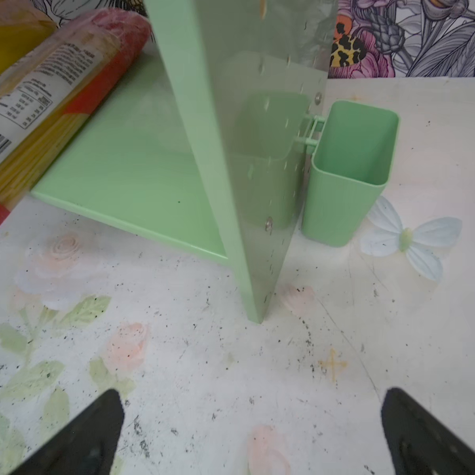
What's the straight-line gap from fingertip to the small green bin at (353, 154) in millimeters? Just the number.
Answer:
262
